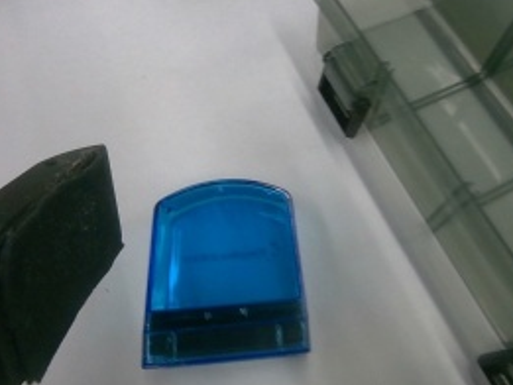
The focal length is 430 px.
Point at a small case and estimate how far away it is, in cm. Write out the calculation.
Pixel: (227, 275)
Edges: (209, 181), (226, 360)
Size in the image = √((226 - 209)² + (360 - 181)²) = 180 px
True size ≈ 5.8 cm
Depth = focal length × true size / size in the image = 430 × 5.8 / 180 = 13.9 cm
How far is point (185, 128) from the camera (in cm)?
17.8
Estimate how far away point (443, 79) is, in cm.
19.1
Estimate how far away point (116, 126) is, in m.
0.178
